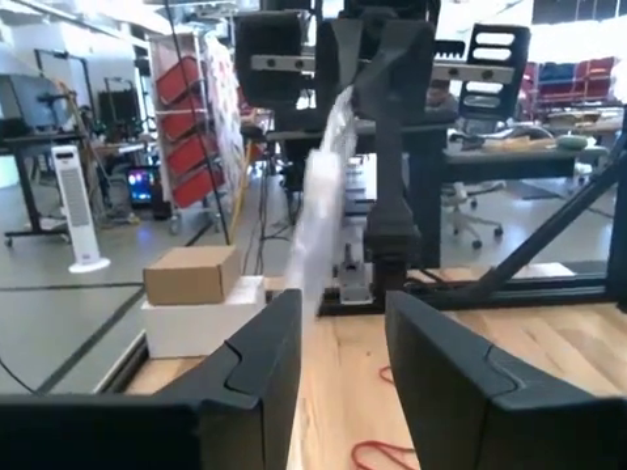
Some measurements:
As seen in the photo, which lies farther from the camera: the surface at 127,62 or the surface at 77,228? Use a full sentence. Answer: Of the surface at 127,62 and the surface at 77,228, the one with the larger depth is the surface at 127,62.
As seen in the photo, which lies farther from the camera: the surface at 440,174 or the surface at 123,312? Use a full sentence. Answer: Of the surface at 440,174 and the surface at 123,312, the one with the larger depth is the surface at 123,312.
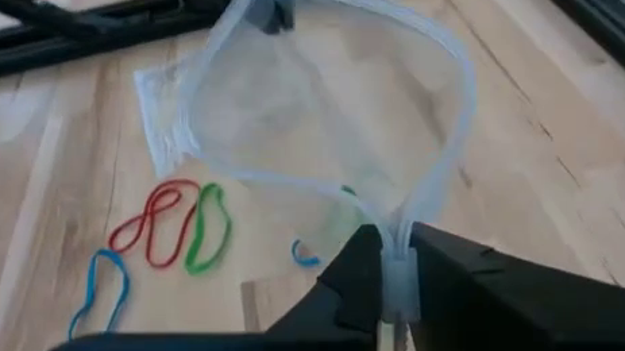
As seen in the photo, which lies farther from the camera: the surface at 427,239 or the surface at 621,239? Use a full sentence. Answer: Of the surface at 427,239 and the surface at 621,239, the one with the larger depth is the surface at 621,239.
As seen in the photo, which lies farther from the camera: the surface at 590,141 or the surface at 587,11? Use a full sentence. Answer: Of the surface at 590,141 and the surface at 587,11, the one with the larger depth is the surface at 587,11.
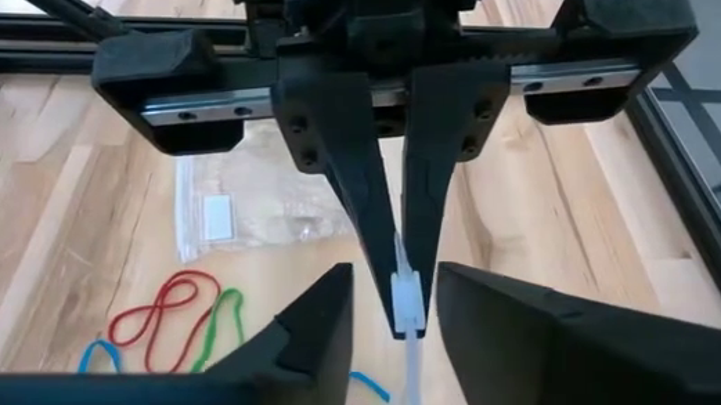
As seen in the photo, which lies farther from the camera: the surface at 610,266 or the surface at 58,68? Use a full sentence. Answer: Of the surface at 610,266 and the surface at 58,68, the one with the larger depth is the surface at 58,68.
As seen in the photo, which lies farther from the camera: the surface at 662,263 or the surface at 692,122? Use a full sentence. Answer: Of the surface at 662,263 and the surface at 692,122, the one with the larger depth is the surface at 692,122.
